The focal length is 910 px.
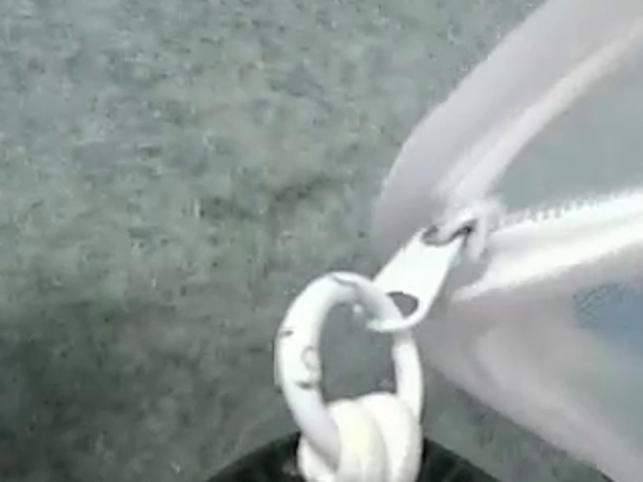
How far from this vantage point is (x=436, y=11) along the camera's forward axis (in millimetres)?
358

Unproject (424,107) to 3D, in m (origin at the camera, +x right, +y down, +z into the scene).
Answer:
(0.037, -0.049, 0.330)

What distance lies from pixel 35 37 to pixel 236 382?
5.39 inches

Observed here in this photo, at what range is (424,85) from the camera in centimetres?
33.6

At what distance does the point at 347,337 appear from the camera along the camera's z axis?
0.898ft

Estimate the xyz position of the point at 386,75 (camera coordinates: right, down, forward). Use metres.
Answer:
(0.024, -0.061, 0.334)

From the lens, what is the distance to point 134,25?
323 mm

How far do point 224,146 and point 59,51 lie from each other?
6.2cm

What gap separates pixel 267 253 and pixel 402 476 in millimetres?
177

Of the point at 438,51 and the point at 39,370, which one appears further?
the point at 438,51

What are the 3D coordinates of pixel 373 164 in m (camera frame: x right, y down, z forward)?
(0.018, -0.026, 0.312)

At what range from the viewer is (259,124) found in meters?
0.31

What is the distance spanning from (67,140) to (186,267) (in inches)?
2.22

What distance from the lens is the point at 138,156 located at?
29.4cm

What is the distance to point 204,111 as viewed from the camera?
1.013 ft

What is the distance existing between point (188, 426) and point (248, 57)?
0.14m

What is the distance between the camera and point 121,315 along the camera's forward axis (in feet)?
0.87

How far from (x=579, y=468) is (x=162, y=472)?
121mm

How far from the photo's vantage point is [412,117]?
326 mm
